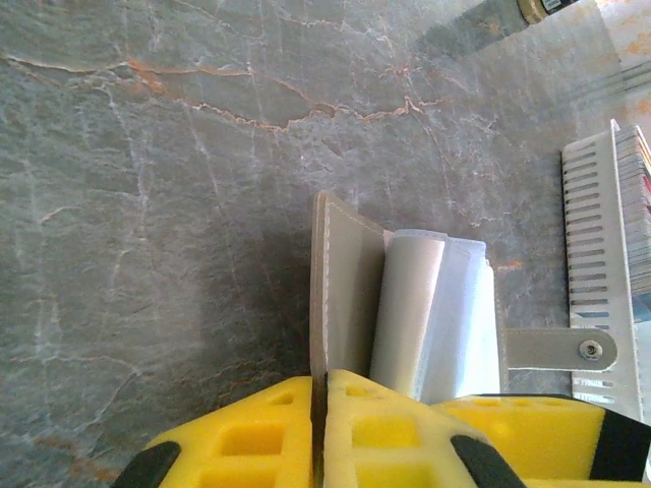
**Question:** depth from camera for point (567,285)
Tell me briefly.
**Answer:** That's 31 centimetres.

**Question:** Camera distance of point (411,287)? Tell me briefly.
**Answer:** The depth is 11 centimetres.

**Question:** How far away from the viewer does point (361,282) sit? Tell me briefly.
**Answer:** The depth is 11 centimetres.

**Question:** Using depth, how far is point (144,55) from point (60,174)? Tell me briefly.
**Answer:** Estimated: 4 centimetres.

**Question:** am i right that point (84,404) is further from camera than point (477,390)
Reply YES or NO.
**Answer:** NO

**Question:** Estimate how far from the lens point (144,55) is. Tell me briefly.
**Answer:** 10 centimetres from the camera.

**Question:** How far away from the viewer does point (60,174) sit? Tell me briefly.
**Answer:** Roughly 8 centimetres from the viewpoint.

